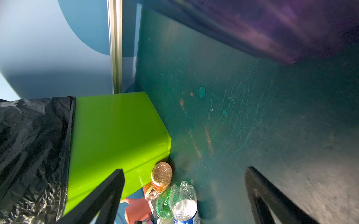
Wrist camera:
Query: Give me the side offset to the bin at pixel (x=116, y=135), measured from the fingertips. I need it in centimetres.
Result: 15.0 cm to the left
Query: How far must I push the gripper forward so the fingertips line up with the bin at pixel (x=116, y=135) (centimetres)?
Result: 17.8 cm
